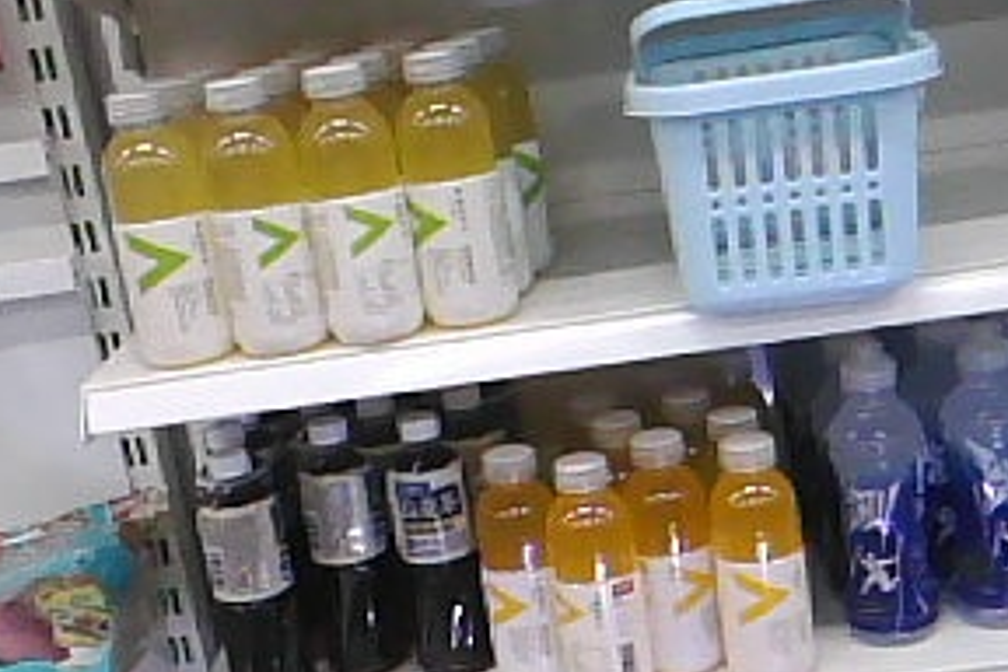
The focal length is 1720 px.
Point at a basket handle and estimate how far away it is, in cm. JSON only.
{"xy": [729, 12], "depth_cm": 102.1}
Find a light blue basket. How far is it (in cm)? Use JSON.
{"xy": [778, 92], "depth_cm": 96.8}
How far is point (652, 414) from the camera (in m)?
1.243
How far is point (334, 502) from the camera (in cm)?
119.8
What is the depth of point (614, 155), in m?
1.396
